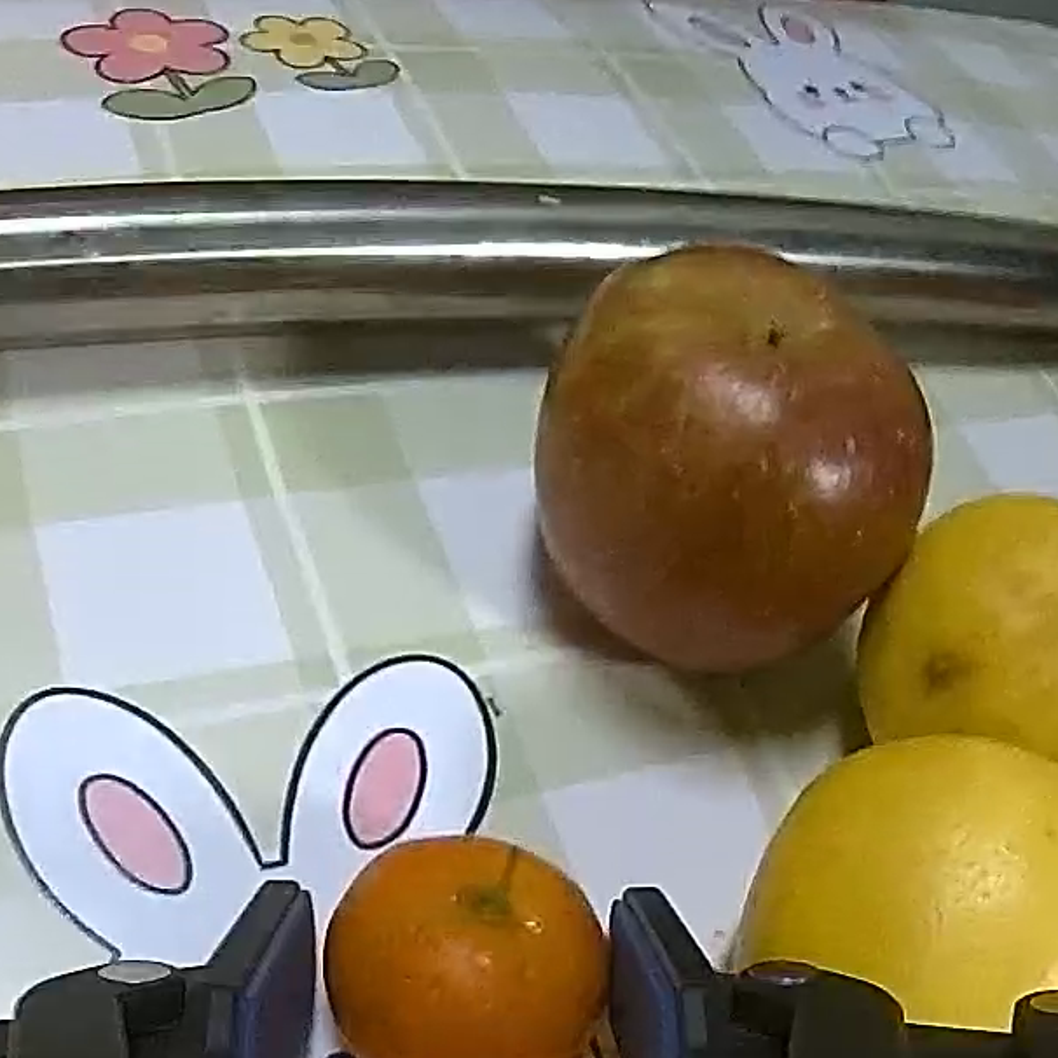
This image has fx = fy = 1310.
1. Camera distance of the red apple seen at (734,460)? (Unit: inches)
Around 6.9in
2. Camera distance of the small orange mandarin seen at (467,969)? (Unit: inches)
Around 5.6in
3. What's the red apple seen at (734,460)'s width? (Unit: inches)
Around 2.3in
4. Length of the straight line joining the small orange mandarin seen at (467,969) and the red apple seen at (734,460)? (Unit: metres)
Around 0.078m
